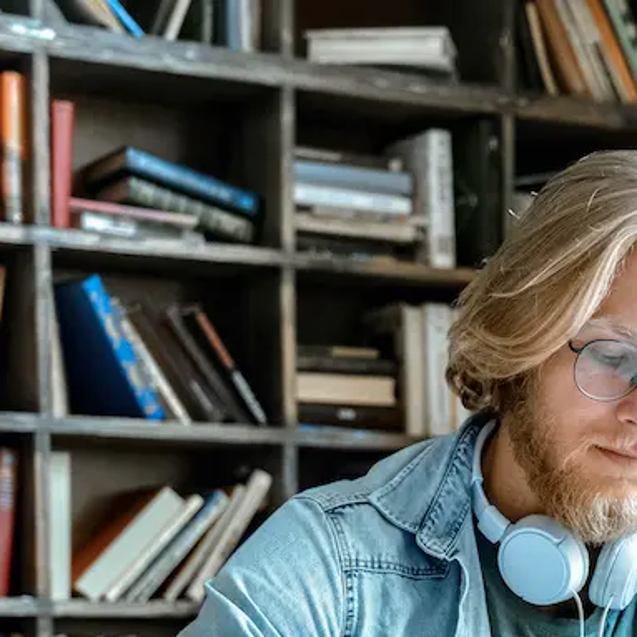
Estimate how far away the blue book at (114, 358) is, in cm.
360.0
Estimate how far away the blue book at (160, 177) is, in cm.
368.7
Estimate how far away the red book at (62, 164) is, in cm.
356.6
